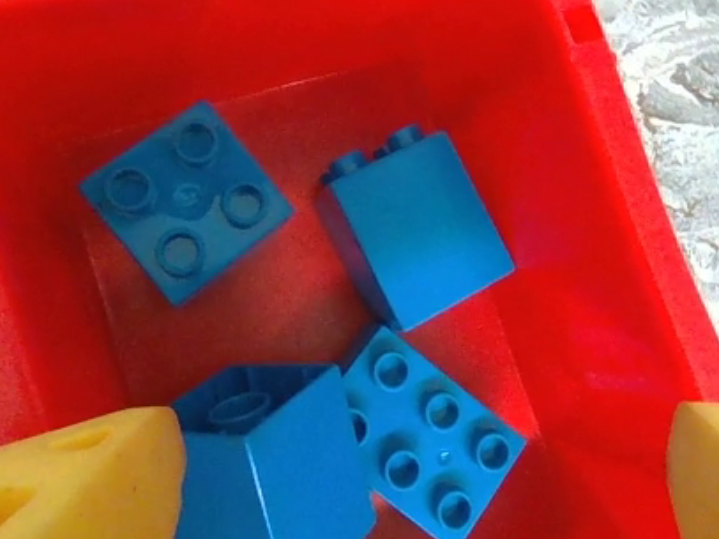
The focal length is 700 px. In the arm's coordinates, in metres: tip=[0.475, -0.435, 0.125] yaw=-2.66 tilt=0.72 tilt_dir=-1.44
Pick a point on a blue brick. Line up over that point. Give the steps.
Blue brick: at (186, 197)
Going straight down, the gripper lands at: (344, 408)
Offset right in the picture ≈ -0.035 m
Offset up in the picture ≈ 0.043 m
Picture right, in the arm's axes = (cos(yaw), sin(yaw)) = (cos(-2.66), sin(-2.66)) = (-0.886, -0.463)
Picture up, in the arm's axes = (-sin(yaw), cos(yaw)) = (0.463, -0.886)
Move = offset right * picture right + offset up * picture up = -0.035 * (-0.886, -0.463) + 0.043 * (0.463, -0.886) = (0.051, -0.022) m
New position = tip + move = (0.475, -0.435) + (0.051, -0.022) = (0.526, -0.457) m
Distance to move = sqrt(0.051^2 + (-0.022)^2) = 0.056 m
Lined up to begin with (within 0.02 m)? 0.056 >= 0.02, so no
